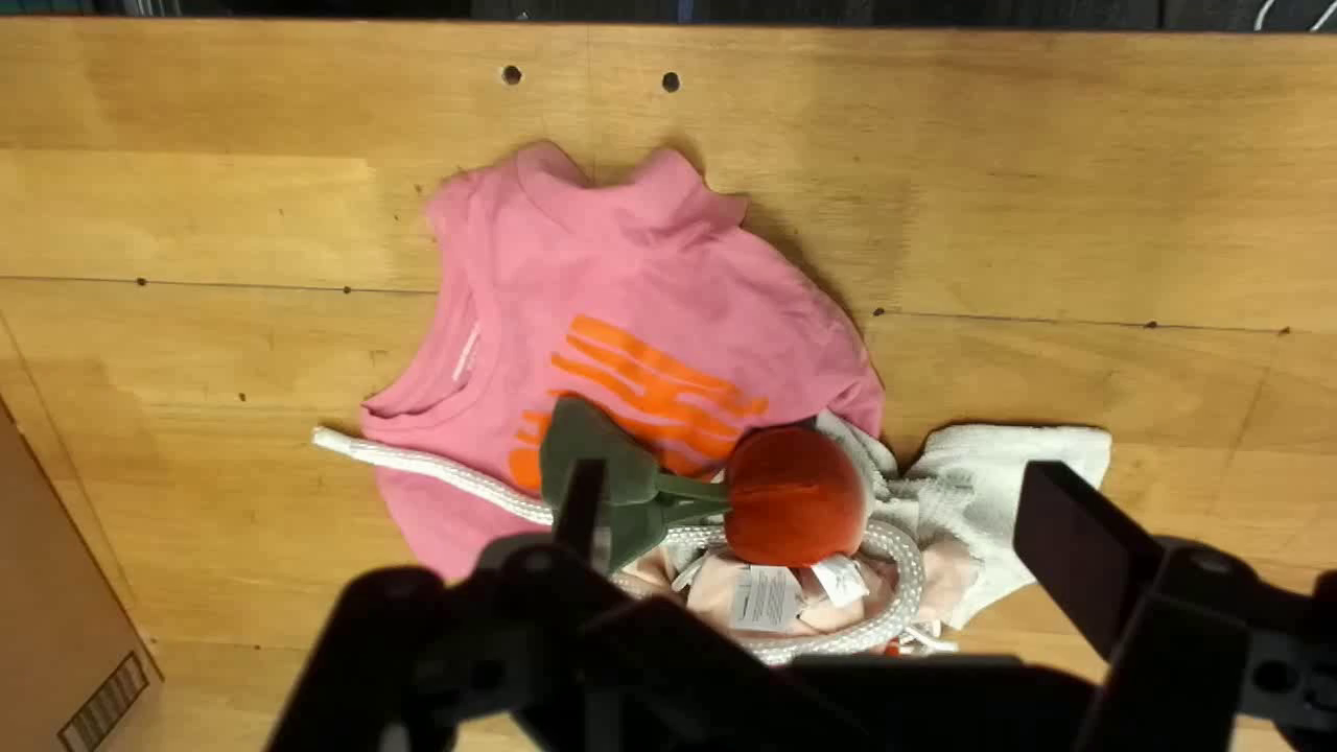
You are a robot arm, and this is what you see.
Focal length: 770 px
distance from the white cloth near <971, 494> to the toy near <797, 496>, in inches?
5.0
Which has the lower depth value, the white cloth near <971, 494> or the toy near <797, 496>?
toy
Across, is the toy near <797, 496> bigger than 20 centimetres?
No.
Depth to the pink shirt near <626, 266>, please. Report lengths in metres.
0.397
